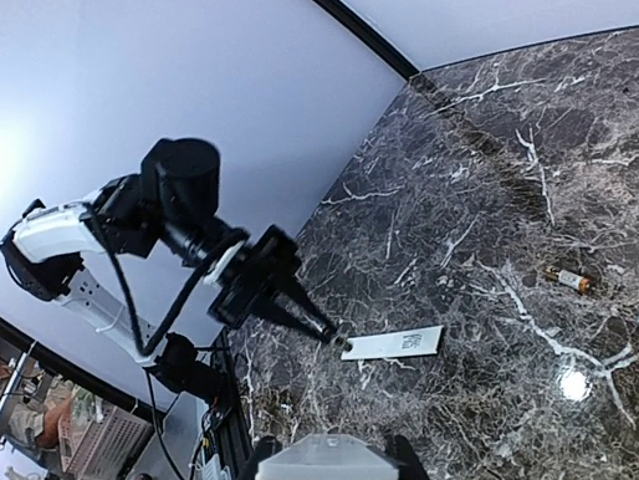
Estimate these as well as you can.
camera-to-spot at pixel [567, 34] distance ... 49.4 cm
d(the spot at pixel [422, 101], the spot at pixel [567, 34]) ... 31.2 cm
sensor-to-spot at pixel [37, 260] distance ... 49.3 cm
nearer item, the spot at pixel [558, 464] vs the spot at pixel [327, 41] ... the spot at pixel [558, 464]
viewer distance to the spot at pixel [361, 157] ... 85.1 cm
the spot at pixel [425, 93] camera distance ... 75.9 cm
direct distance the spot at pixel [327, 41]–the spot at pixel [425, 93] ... 27.3 cm
